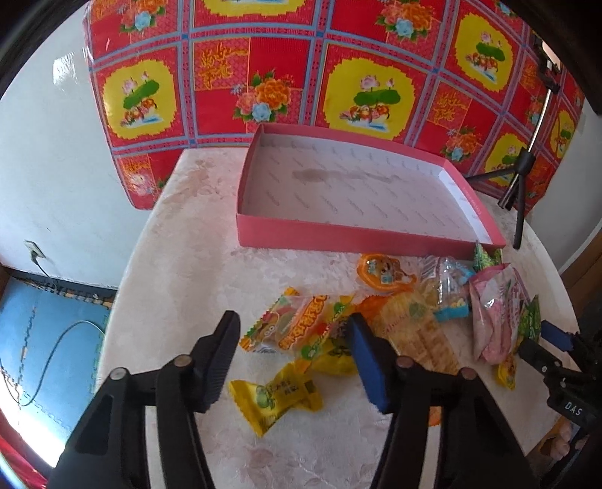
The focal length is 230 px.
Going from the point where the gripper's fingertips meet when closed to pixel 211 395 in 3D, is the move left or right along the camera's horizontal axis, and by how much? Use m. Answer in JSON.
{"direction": "left", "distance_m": 0.027}

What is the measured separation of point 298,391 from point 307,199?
0.16m

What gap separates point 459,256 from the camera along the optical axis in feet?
0.60

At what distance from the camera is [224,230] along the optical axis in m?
0.18

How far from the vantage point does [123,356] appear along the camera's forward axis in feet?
0.35

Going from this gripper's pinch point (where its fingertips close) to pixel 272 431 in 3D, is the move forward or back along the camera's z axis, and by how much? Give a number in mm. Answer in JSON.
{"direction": "back", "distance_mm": 32}

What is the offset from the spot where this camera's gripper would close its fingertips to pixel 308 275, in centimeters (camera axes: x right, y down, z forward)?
(1.2, -2.1, 3.2)

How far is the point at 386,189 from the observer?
9.44 inches

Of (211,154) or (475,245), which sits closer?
(475,245)

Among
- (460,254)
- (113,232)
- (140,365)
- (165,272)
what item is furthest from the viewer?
(113,232)

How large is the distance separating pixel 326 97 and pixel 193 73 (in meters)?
0.16

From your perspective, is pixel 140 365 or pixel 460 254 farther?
pixel 460 254

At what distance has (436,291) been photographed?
139 mm

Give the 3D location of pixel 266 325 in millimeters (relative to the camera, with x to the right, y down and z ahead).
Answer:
(-13, 35, 113)

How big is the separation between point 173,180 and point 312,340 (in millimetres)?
211

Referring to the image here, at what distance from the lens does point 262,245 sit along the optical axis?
16.7 centimetres

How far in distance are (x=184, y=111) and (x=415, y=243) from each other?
11.50 inches

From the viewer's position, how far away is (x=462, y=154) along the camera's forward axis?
26.2 cm

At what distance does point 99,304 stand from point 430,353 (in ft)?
3.24

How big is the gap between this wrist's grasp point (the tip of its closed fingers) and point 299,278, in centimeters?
3.6

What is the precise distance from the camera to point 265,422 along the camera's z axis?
0.298 ft

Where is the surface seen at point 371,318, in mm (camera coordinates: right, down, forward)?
(48, 37, 129)

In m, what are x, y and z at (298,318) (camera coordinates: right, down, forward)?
(0.004, 0.031, 0.112)

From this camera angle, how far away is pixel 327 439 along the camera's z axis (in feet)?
0.32

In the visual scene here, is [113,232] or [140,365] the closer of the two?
[140,365]

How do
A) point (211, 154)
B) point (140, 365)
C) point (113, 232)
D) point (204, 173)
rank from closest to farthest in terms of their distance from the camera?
1. point (140, 365)
2. point (204, 173)
3. point (211, 154)
4. point (113, 232)

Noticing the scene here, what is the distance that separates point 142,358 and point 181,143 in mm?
266
